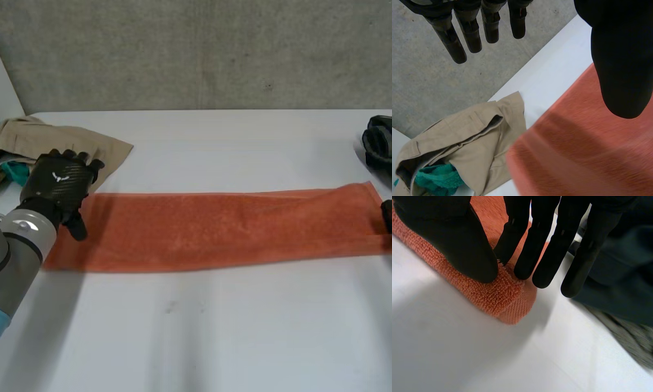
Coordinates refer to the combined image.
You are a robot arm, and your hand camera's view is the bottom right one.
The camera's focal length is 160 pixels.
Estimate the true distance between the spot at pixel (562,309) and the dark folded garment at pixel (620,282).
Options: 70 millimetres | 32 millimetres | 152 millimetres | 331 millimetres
70 millimetres

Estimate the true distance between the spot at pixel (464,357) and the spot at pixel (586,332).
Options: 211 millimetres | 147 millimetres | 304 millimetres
147 millimetres

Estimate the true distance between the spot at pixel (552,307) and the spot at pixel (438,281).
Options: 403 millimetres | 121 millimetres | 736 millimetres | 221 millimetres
121 millimetres

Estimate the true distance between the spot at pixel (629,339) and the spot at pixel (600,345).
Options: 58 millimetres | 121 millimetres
58 millimetres

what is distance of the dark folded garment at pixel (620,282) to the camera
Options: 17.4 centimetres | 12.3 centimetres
17.4 centimetres

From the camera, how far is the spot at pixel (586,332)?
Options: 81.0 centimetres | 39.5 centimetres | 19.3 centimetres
19.3 centimetres

